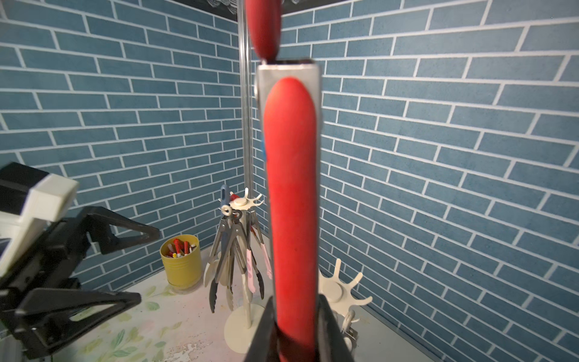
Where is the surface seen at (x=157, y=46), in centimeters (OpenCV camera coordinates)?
(-40.3, -39.4, 60.8)

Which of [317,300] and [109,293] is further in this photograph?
[109,293]

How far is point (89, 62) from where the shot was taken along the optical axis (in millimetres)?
518

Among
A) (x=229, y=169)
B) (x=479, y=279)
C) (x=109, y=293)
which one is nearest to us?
(x=109, y=293)

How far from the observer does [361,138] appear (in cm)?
61.9

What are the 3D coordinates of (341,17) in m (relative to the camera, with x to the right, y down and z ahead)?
(0.137, -0.447, 0.574)

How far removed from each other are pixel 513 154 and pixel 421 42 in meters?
0.29

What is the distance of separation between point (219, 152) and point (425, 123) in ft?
2.42

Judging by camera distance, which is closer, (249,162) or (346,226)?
(346,226)

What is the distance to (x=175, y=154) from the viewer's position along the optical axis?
2.434ft

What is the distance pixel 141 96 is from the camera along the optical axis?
617 millimetres

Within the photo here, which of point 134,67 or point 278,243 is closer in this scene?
point 278,243

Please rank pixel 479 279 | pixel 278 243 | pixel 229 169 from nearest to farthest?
pixel 278 243 → pixel 479 279 → pixel 229 169

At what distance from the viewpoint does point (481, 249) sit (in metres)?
0.47

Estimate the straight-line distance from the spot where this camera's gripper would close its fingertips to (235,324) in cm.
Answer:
65.3

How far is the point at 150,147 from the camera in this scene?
676mm

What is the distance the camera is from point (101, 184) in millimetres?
612

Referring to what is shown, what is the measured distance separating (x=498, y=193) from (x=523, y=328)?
11.24 inches

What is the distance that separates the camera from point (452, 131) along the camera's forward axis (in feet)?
1.51

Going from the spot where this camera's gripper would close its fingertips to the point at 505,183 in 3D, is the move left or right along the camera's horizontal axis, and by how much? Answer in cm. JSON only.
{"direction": "right", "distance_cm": 43.7}

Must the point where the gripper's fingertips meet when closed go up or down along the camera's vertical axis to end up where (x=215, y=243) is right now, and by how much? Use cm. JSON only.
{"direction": "down", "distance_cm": 6.8}

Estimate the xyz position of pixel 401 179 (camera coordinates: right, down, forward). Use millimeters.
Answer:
(302, -20, 563)

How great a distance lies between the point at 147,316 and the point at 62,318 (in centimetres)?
54.8

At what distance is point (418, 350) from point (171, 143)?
1.01m

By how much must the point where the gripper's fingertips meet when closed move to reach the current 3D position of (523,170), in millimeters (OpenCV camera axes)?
(449, -81, 300)

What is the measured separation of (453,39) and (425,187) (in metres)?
0.30

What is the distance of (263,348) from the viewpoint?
63 millimetres
